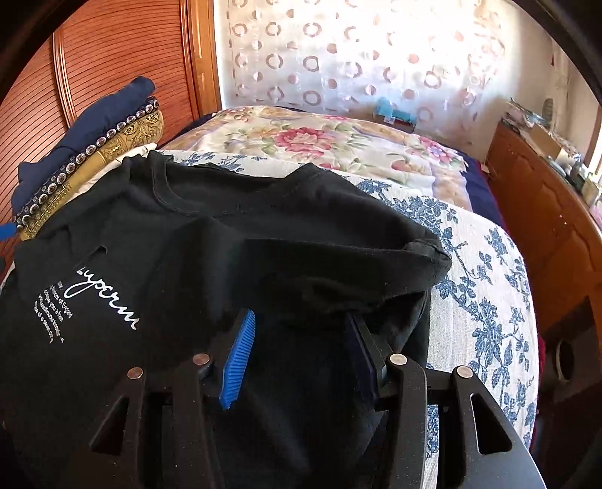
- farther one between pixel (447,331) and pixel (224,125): pixel (224,125)
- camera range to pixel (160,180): 195 mm
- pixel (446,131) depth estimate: 1290 mm
